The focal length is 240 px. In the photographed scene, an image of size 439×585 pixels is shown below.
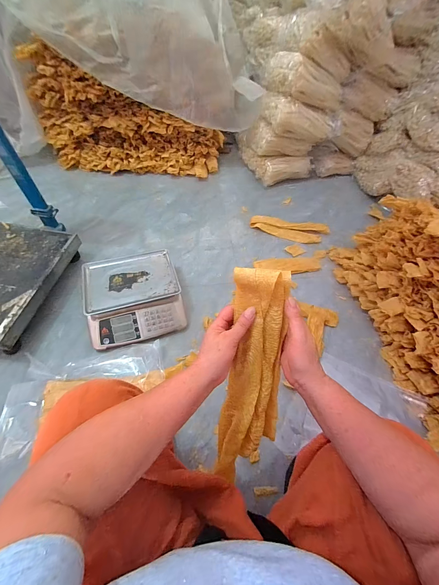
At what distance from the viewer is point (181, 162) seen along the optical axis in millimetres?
1470

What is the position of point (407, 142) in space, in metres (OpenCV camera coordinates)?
(1.097, -0.872, 1.389)

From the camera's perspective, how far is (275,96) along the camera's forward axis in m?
1.357

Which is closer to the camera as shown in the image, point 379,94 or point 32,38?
point 32,38

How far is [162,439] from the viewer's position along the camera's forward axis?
0.295m

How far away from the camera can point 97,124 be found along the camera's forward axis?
4.612 feet

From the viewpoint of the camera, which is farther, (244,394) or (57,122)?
(57,122)

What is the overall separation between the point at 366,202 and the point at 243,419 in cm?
166.1

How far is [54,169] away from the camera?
4.863 ft

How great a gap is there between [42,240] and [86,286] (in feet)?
1.002

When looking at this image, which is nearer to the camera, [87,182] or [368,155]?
[87,182]

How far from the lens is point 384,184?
1425 mm

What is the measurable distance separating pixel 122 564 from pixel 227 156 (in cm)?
213.5

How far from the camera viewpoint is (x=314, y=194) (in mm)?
1381

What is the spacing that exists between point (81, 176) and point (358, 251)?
162.5cm

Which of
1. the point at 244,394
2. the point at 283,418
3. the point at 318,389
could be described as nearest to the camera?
the point at 318,389

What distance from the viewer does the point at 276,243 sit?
49.17 inches

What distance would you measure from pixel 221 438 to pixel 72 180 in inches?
64.02

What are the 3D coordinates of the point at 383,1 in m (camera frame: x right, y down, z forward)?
(0.760, -1.357, 1.109)

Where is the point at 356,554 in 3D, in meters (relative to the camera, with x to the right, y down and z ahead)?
(0.174, 0.332, 0.301)

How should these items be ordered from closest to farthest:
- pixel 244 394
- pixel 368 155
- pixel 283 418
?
1. pixel 244 394
2. pixel 283 418
3. pixel 368 155

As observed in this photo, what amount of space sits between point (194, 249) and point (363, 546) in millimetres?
1081

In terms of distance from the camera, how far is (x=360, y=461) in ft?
0.948
